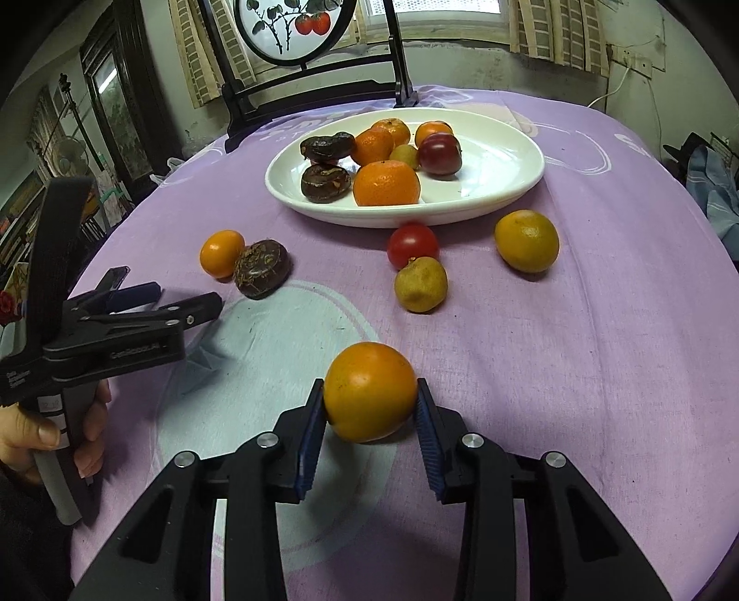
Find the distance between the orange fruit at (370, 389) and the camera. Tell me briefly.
9.8cm, roughly.
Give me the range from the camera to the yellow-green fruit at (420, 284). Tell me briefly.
Maybe 13.8cm.
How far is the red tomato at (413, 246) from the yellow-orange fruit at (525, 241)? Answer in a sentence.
The distance is about 6.4cm.
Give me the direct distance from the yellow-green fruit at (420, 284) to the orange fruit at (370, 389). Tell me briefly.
Roughly 6.3cm in a straight line.
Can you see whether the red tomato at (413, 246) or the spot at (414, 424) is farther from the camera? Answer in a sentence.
That's the red tomato at (413, 246).
